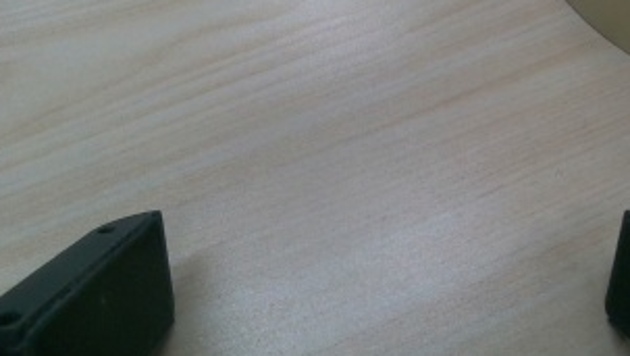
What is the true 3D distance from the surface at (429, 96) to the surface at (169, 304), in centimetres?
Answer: It comes to 11.0 centimetres.
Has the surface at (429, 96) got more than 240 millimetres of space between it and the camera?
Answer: No.
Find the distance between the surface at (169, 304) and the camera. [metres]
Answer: Somewhere near 0.098 metres.
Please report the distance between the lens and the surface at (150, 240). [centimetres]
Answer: Somewhere near 8.9 centimetres.
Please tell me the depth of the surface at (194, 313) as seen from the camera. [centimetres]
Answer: Maybe 12.8 centimetres.
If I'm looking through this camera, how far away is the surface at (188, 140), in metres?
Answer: The depth is 0.154 metres.
